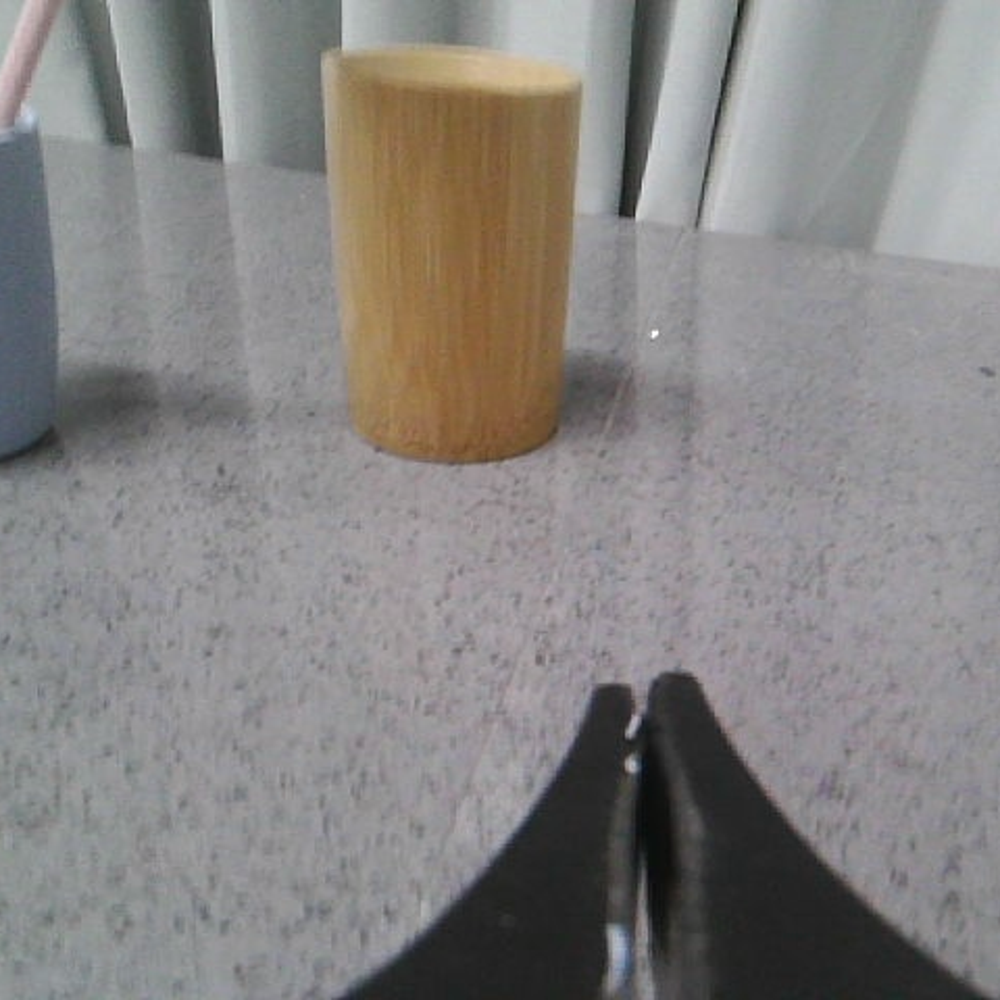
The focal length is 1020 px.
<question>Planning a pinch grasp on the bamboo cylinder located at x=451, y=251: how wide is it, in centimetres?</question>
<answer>7.7cm.</answer>
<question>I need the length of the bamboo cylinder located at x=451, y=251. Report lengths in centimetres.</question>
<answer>14.6cm.</answer>
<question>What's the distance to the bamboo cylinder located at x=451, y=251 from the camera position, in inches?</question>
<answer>12.7in.</answer>
